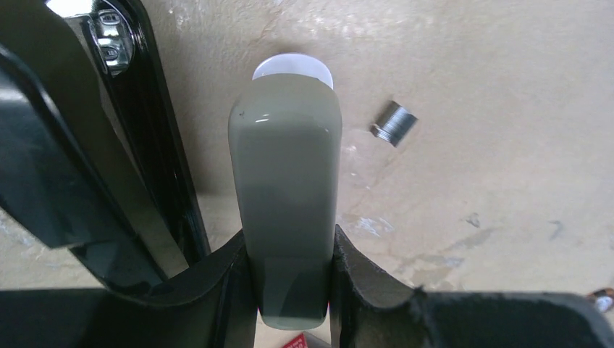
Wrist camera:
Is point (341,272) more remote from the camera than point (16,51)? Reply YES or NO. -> YES
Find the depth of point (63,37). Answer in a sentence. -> That's 7.2cm.
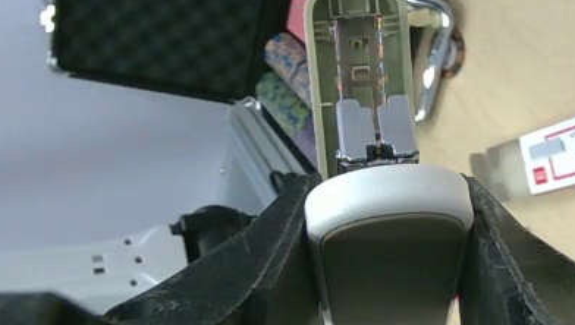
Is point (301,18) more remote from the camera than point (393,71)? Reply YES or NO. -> YES
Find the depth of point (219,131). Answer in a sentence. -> That's 87.9cm.
